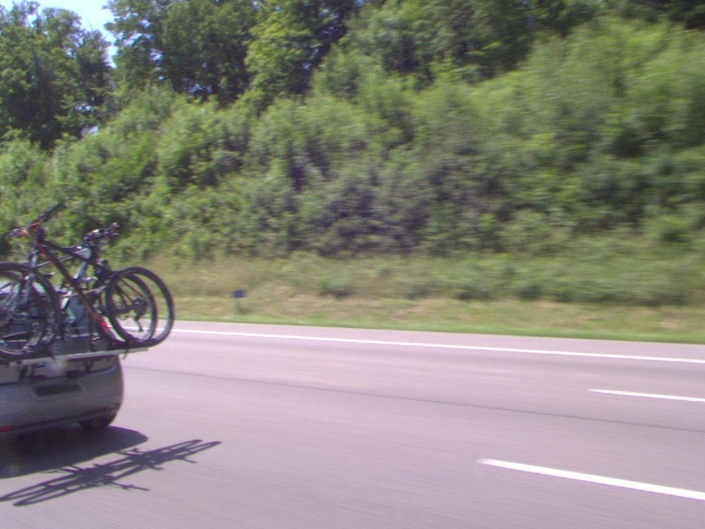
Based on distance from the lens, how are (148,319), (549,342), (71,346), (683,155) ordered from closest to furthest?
(71,346) < (148,319) < (549,342) < (683,155)

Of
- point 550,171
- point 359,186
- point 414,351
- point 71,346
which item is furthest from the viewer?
point 359,186

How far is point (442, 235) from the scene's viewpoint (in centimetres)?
2257

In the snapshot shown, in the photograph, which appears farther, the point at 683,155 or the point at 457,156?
the point at 457,156

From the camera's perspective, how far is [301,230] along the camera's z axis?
26845 mm

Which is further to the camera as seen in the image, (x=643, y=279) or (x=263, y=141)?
(x=263, y=141)

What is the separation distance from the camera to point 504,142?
24.7 metres

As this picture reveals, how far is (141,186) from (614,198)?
90.3 feet

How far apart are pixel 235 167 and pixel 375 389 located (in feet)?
92.2

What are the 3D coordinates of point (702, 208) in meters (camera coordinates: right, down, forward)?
(10.83, -1.66, 19.01)

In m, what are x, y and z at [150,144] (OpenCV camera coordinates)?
(-12.63, -7.19, 39.52)

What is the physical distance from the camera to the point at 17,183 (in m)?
44.0

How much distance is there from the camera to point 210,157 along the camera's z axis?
35.3 meters

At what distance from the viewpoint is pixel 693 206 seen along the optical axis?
62.5ft

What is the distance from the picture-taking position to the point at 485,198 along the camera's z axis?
2256cm

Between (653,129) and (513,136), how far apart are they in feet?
15.9

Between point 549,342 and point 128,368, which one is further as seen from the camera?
point 549,342

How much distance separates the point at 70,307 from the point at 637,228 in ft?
63.4

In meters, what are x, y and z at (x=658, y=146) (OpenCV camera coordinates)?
(10.55, -3.90, 21.26)

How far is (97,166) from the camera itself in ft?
117

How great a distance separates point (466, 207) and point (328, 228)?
20.5 ft

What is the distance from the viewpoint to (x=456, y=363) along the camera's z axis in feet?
36.5

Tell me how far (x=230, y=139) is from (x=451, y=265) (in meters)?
18.5
